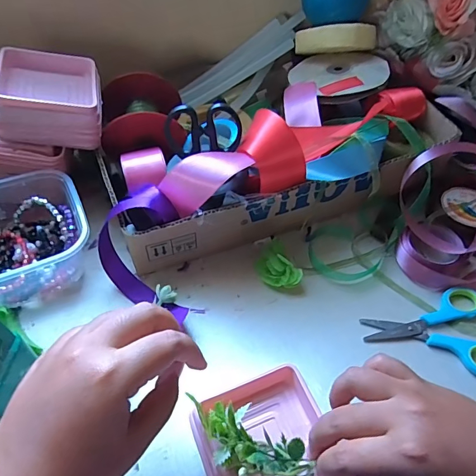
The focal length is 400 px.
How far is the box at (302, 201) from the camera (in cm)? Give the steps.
Endpoints: (119, 230), (442, 115)
Actual size: about 35.9 cm
Size in pixels = sqrt((442 - 119)^2 + (230 - 115)^2) = 343 px
Distance from the camera = focal length * actual size / size in pixels = 400 * 35.9 / 343 = 41.9 cm
